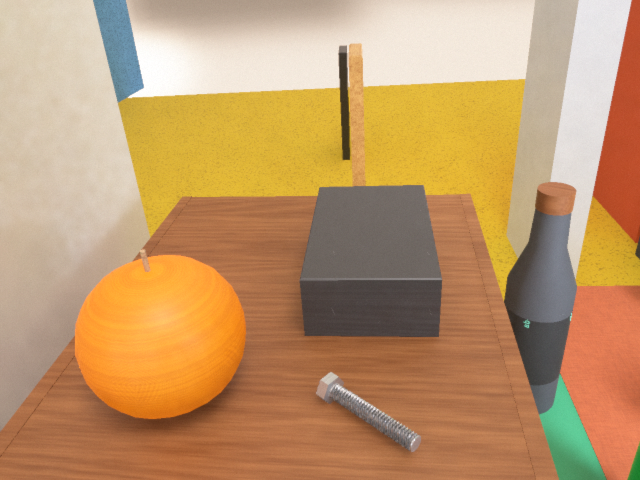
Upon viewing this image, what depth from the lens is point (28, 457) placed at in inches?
9.65

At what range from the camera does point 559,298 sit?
474mm

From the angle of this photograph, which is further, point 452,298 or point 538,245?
point 538,245

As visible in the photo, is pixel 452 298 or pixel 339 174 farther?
pixel 339 174

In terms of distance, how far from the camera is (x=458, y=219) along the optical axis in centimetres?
41.9

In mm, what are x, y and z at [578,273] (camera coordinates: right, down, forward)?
(973, 126, 2056)

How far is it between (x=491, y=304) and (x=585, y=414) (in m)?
0.299

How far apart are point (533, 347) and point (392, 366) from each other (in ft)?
0.893

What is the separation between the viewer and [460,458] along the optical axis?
23.1cm

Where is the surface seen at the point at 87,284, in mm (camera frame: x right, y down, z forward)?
(-187, 36, 440)

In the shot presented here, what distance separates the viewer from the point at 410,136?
3.523 meters

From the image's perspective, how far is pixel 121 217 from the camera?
505 millimetres

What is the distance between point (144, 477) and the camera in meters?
0.232

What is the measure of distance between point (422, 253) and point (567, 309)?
0.815ft

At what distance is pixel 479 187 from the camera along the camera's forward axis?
2779 mm

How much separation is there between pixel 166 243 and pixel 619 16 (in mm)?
1589

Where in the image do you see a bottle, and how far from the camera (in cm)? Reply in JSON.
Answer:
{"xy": [544, 292], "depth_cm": 47.4}

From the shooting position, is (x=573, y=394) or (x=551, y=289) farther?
(x=573, y=394)
